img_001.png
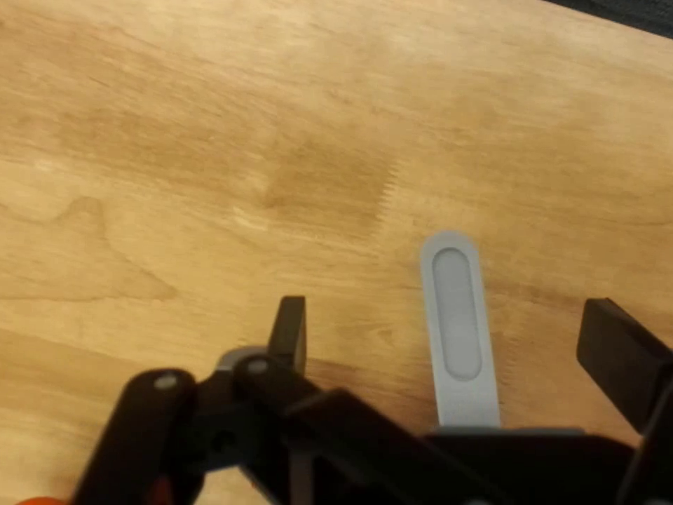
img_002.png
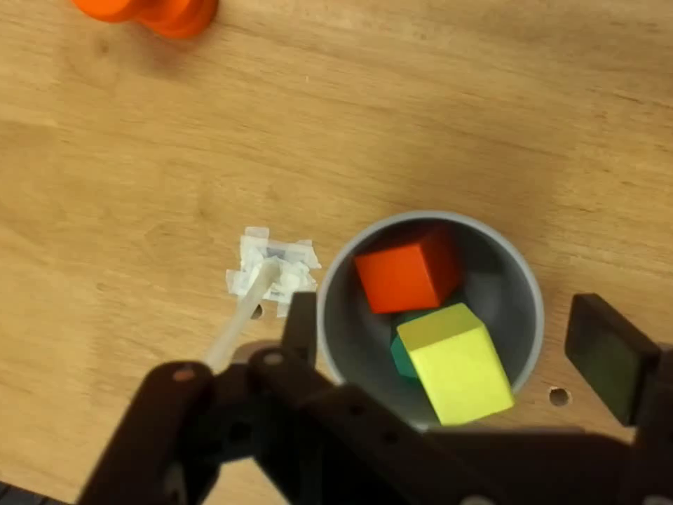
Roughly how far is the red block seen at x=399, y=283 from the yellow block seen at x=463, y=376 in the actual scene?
45 mm

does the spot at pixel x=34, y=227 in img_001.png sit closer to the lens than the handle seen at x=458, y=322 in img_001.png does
No

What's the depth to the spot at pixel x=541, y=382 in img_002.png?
250 mm

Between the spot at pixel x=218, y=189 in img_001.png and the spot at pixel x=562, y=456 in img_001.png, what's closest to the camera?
The spot at pixel x=562, y=456 in img_001.png

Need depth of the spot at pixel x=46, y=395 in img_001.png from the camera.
245 mm

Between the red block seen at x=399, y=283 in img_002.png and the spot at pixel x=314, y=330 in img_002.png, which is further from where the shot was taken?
The red block seen at x=399, y=283 in img_002.png

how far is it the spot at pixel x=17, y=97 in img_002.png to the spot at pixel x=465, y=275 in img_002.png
246 mm

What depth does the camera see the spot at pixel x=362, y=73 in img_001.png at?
251 mm

